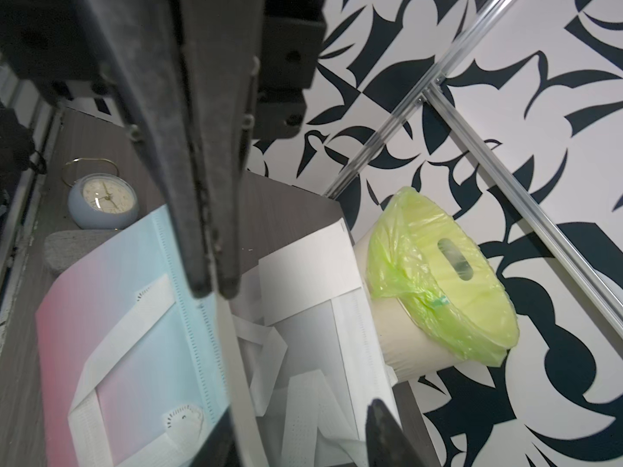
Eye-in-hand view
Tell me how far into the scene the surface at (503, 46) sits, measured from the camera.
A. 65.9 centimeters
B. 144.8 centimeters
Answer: A
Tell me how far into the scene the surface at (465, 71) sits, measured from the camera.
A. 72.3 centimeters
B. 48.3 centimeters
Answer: A
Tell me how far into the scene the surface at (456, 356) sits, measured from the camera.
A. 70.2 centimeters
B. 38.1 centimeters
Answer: B
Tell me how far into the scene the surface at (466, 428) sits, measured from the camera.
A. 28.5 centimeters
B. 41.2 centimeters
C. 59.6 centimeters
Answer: C
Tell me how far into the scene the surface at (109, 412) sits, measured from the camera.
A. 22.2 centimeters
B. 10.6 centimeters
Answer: A
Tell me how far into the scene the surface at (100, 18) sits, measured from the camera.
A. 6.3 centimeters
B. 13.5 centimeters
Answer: A
